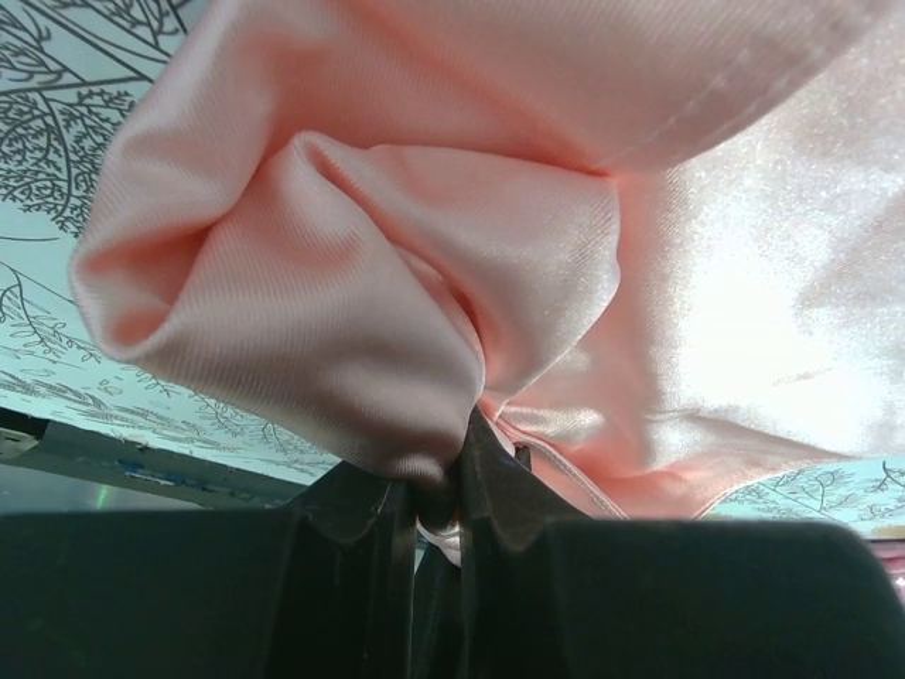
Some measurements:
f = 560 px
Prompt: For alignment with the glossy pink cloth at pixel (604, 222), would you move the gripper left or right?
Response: My answer: right.

